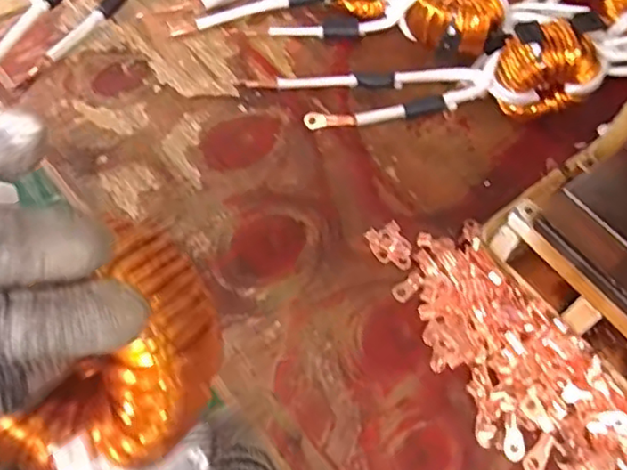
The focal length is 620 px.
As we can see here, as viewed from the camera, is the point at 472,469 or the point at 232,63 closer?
the point at 472,469

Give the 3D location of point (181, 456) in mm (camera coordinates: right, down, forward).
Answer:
(-42, 70, 200)

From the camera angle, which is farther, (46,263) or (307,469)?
(307,469)

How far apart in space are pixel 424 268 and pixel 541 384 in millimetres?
102

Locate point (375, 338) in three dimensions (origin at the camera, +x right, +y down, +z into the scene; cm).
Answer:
(4.0, 6.6, 39.6)

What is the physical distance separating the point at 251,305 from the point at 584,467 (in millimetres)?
219

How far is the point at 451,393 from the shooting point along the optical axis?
38.0 cm

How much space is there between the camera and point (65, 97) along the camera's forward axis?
0.472m

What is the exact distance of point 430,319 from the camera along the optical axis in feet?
1.320

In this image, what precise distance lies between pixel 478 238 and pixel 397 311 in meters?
0.079

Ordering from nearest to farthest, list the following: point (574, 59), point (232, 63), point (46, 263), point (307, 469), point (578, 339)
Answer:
1. point (46, 263)
2. point (307, 469)
3. point (578, 339)
4. point (574, 59)
5. point (232, 63)

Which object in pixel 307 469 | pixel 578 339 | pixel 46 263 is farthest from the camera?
pixel 578 339

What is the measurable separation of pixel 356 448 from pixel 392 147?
0.227 metres

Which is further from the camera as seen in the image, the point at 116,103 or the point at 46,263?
the point at 116,103

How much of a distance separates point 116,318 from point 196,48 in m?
0.404

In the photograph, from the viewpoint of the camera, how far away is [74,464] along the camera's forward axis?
0.173 metres

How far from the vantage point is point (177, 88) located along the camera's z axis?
0.484 meters

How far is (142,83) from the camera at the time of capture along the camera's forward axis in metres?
0.483

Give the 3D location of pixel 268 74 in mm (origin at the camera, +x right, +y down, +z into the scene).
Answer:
(-38, -135, 511)

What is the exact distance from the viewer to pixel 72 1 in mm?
522

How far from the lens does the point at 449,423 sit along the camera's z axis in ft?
1.217

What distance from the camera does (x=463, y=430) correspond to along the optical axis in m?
0.369

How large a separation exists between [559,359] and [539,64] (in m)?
0.212
